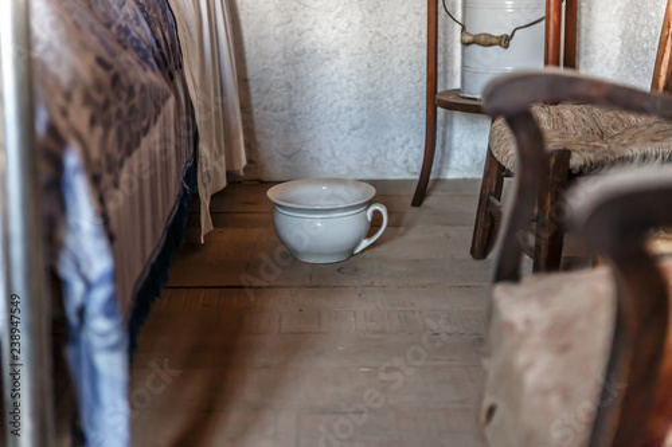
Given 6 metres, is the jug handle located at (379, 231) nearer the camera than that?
Yes.

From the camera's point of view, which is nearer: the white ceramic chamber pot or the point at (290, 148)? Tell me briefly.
The white ceramic chamber pot, I think.

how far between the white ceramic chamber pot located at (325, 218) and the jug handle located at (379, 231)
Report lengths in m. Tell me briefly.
Estimated: 0.18 metres.

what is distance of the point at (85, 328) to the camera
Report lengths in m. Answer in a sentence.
It's 1.56 metres away.

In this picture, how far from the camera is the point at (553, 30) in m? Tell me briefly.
Estimated at 2.45 metres.

